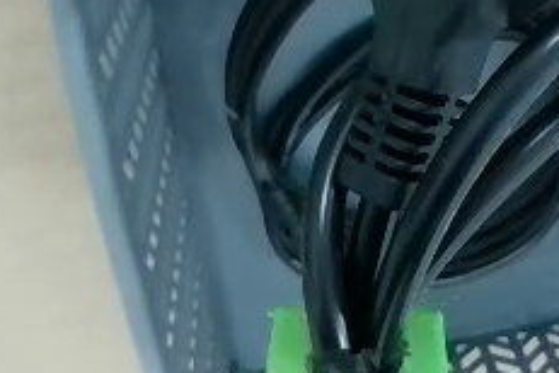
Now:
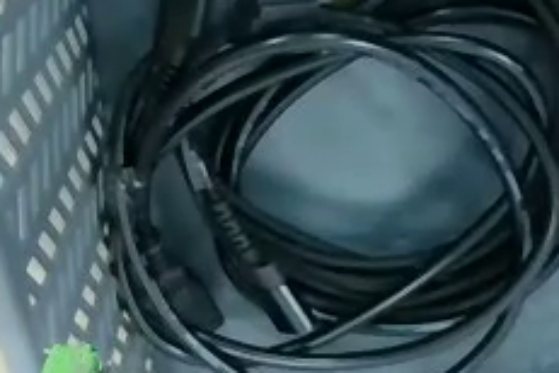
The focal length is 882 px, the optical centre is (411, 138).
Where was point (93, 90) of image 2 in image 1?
[165, 104]
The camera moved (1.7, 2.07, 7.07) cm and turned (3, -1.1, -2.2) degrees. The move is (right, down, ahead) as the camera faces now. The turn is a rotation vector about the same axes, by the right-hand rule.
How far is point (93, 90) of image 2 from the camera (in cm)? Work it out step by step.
Match in image 1: (165, 104)
Lens distortion: too large to triangulate
Depth by eye ≈ 31.2 cm
